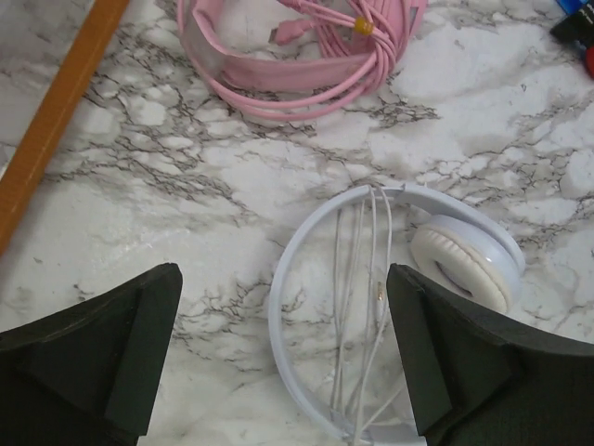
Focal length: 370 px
Operator: How far off are the gripper fingertips from the white headphones seen at <460, 250> in millimeters? Just the number.
Robot: 153
Operator: In the direction the gripper is pointing, how far off is the pink headphones seen at <354, 69> in millimeters? Just the number.
Robot: 186
Operator: Measure the sideways offset of the pink headphones seen at <354, 69> from the jaws. Use millimeters. Just the number. Use signs: + is right.
Robot: +48
